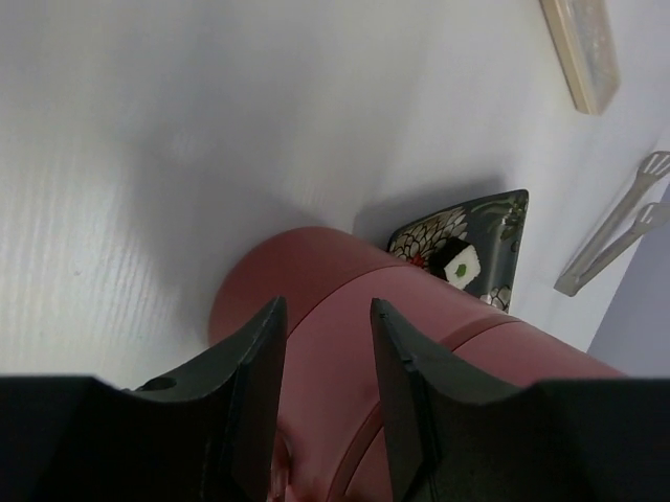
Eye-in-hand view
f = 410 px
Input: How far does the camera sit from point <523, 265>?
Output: The depth is 50.7 cm.
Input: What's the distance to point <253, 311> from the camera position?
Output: Close to 22.9 cm.
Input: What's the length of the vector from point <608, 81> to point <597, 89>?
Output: The distance is about 1.8 cm.
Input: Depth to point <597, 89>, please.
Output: Looks like 42.4 cm.
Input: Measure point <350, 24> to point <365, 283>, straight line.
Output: About 17.5 cm, straight-line.
